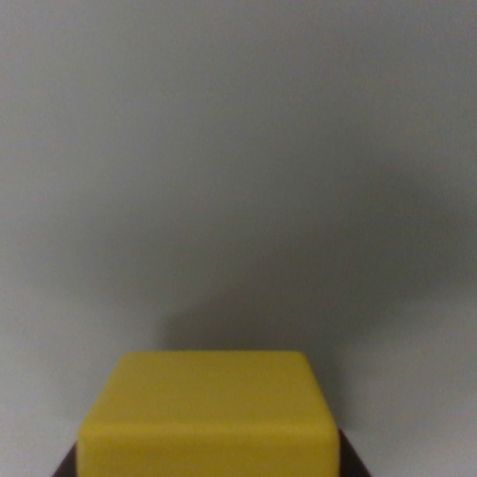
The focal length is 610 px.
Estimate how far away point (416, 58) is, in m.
0.144
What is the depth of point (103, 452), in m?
0.099
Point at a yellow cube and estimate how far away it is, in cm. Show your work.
Position in the image: (178, 412)
Edges: (89, 414), (330, 414)
Apparent size = 330 − 89 = 241 px
True size ≈ 4.1 cm
Depth = focal length × true size ÷ apparent size = 610 × 4.1 ÷ 241 = 10.4 cm
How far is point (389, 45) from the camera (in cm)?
14.4
